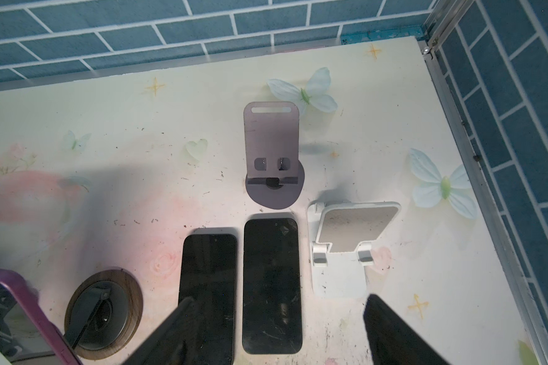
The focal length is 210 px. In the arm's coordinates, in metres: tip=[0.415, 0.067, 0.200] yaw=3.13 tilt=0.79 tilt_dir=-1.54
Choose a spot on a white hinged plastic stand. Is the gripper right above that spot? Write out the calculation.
White hinged plastic stand: at (344, 226)
Spot straight below the gripper: (282, 276)
Error right in the image ≈ 0.059 m
Error up in the image ≈ 0.047 m
Image right, in the arm's axes = (cos(yaw), sin(yaw)) = (cos(3.13), sin(3.13)) = (-1.000, 0.012)
Image up, in the arm's axes = (-sin(yaw), cos(yaw)) = (-0.012, -1.000)
Move = error right × image right + error up × image up = 0.059 × (-1.000, 0.012) + 0.047 × (-0.012, -1.000) = (-0.060, -0.046) m
Target = tip + move = (0.415, 0.067) + (-0.060, -0.046) = (0.355, 0.021) m
Length of the move = √((-0.060)² + (-0.046)²) = 0.076 m
Lined up (within 0.02 m)? 0.076 ≥ 0.02, so no
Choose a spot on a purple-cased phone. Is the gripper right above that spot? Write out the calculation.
Purple-cased phone: at (38, 320)
Spot straight below the gripper: (282, 276)
Error right in the image ≈ -0.202 m
Error up in the image ≈ -0.027 m
Image right, in the arm's axes = (cos(yaw), sin(yaw)) = (cos(3.13), sin(3.13)) = (-1.000, 0.012)
Image up, in the arm's axes = (-sin(yaw), cos(yaw)) = (-0.012, -1.000)
Move = error right × image right + error up × image up = -0.202 × (-1.000, 0.012) + (-0.027) × (-0.012, -1.000) = (0.202, 0.025) m
Target = tip + move = (0.415, 0.067) + (0.202, 0.025) = (0.617, 0.092) m
Length of the move = √(0.202² + 0.025²) = 0.204 m
Lined up (within 0.02 m)? 0.204 ≥ 0.02, so no
